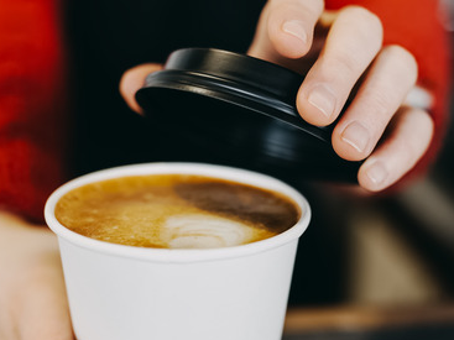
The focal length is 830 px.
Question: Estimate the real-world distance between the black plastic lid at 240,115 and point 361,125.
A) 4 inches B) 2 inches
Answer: B

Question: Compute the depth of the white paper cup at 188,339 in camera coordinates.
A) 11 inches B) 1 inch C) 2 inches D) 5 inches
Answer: A

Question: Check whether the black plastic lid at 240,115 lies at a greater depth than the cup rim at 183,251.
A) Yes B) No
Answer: A

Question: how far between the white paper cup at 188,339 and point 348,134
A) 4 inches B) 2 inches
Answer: A

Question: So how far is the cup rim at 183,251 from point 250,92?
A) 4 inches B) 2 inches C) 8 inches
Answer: B

